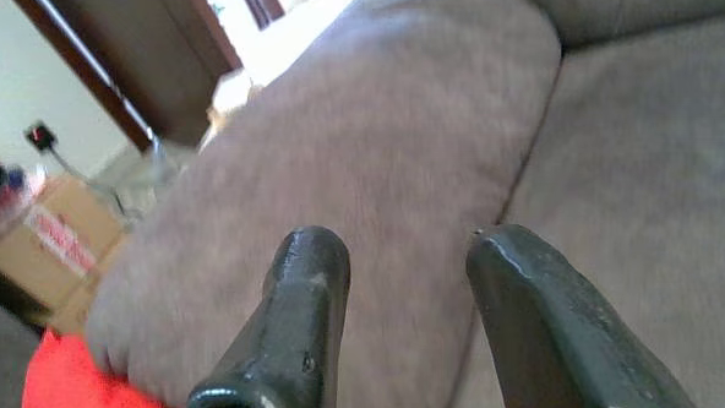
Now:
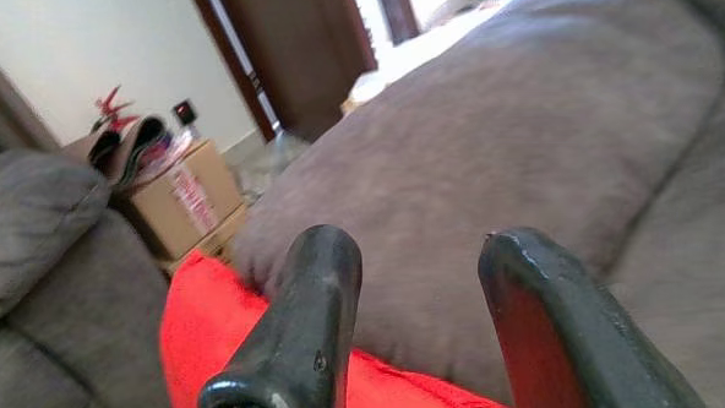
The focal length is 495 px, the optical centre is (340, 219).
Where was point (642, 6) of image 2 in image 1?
out of view
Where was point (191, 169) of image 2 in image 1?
[52, 210]
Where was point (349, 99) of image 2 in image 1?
[213, 107]
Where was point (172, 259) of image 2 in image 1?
[49, 311]
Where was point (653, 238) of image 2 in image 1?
hidden
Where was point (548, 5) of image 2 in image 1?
[386, 3]
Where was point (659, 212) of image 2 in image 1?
[517, 209]
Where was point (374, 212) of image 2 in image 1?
[226, 282]
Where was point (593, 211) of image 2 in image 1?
[453, 229]
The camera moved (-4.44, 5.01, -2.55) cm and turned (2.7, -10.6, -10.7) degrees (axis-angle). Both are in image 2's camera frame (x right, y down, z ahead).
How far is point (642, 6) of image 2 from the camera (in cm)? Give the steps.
In image 1: out of view, so can't triangulate
Depth by eye ≈ 52.5 cm
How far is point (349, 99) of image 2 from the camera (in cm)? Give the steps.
In image 1: (213, 107)
Lens distortion: small
Corrected for the turn = (213, 107) rotated by (-2.7, 10.6, 10.7) degrees = (327, 121)
Shift in x = 327 - 349 = -22 px
Pixels from centre = 327 - 340 = -13 px
Depth = (focal length × move right - pixels from centre × move ahead) / shift = (495 × (-4.44) - (-13) × (-2.55)) / (-22) = (-2197.8 - 33.15) / (-22) = -2230.95 / (-22) = 101.4 cm
